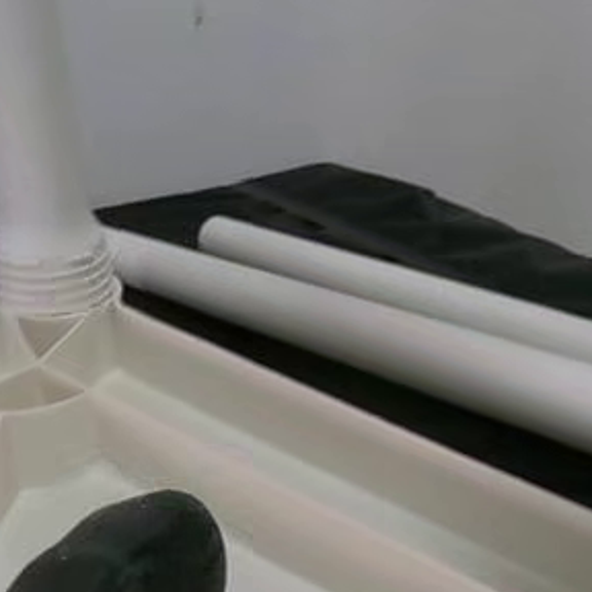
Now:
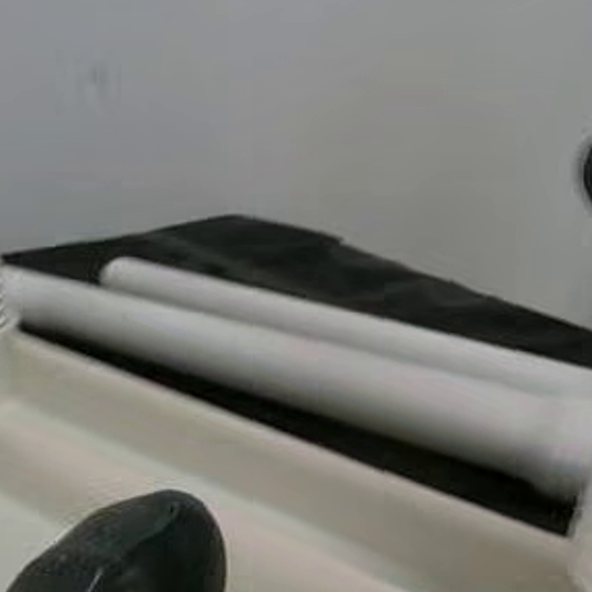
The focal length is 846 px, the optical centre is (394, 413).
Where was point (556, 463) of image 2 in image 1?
out of view
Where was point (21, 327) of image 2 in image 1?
[124, 296]
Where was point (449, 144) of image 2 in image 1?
[546, 88]
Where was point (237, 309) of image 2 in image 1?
[336, 276]
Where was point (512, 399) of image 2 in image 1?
out of view
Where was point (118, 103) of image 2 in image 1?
[212, 49]
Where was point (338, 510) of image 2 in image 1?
[447, 505]
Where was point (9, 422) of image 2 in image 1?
[117, 398]
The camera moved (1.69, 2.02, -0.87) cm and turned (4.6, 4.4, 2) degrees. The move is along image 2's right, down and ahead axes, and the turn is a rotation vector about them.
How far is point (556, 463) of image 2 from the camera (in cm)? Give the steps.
Match in image 1: out of view, so can't triangulate
Depth ≈ 33.4 cm
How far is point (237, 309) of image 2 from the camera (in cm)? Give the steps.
Match in image 1: (336, 276)
Lens distortion: small
Corrected for the turn = (336, 276) rotated by (-4.6, -4.4, -2) degrees = (268, 347)
Shift in y = 347 - 309 = 38 px
Pixels from centre = 347 - 413 = -66 px
Depth = (focal length · move down - pixels from centre · move ahead) / shift = (846 · 2.02 - (-66) · (-0.87)) / 38 = (1708.92 - 57.42) / 38 = 1651.5 / 38 = 43.5 cm
